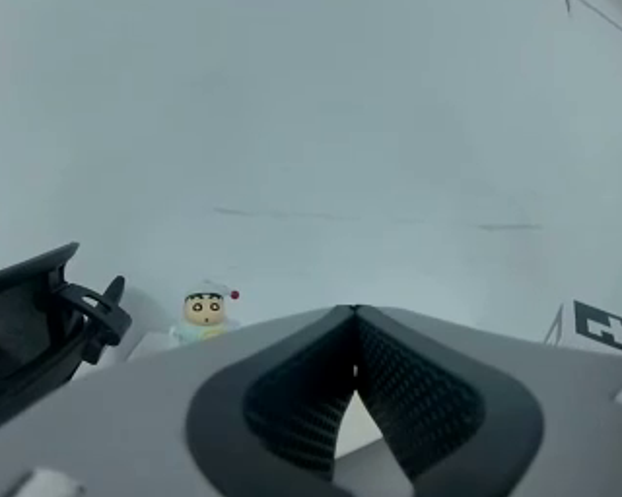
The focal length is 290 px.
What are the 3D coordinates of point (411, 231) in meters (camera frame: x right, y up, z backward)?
(0.275, 0.038, -0.789)

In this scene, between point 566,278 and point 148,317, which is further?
point 566,278

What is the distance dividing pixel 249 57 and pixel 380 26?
1.230 ft

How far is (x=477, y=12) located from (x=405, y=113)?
0.486 meters

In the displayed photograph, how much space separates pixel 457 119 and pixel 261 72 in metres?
0.580

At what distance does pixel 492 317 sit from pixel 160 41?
1289mm

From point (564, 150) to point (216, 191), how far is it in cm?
122.7

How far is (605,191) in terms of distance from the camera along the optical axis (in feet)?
3.065

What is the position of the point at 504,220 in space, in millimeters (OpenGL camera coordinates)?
(631, 62, -845)

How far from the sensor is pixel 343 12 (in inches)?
23.79

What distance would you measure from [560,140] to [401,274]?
82.5 cm

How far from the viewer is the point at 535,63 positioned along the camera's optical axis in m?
0.726

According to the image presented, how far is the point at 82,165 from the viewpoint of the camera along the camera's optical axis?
2.049 ft

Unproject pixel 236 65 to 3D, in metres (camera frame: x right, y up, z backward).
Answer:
(-0.197, 0.432, -0.612)

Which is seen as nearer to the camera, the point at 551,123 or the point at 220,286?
the point at 220,286

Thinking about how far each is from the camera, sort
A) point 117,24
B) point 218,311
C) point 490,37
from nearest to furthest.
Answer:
point 218,311, point 117,24, point 490,37

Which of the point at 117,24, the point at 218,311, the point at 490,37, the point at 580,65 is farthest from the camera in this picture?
the point at 580,65

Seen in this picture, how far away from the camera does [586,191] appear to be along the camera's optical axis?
0.905 metres

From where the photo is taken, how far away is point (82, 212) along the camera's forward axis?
653 mm

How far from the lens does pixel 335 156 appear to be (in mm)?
705

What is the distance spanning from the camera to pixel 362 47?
2.097 feet

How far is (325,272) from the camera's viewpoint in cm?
77.3

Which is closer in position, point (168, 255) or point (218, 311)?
point (218, 311)
